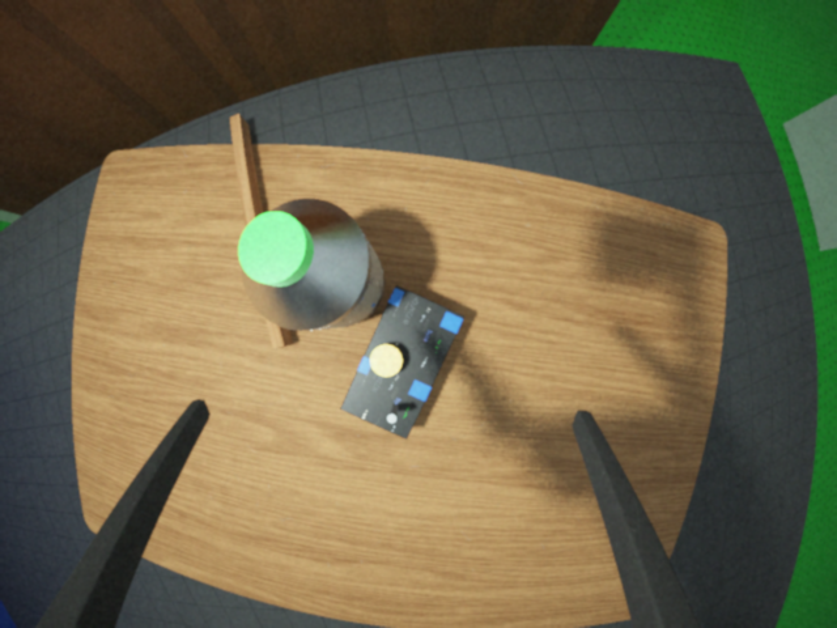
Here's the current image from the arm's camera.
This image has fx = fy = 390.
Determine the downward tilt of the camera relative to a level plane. Approximately 89°.
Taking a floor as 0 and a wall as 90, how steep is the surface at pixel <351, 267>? Approximately 53°.
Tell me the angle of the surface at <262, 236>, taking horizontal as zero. Approximately 0°.
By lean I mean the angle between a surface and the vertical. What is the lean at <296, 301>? Approximately 37°.
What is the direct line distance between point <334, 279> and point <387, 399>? Approximately 11.2 cm.
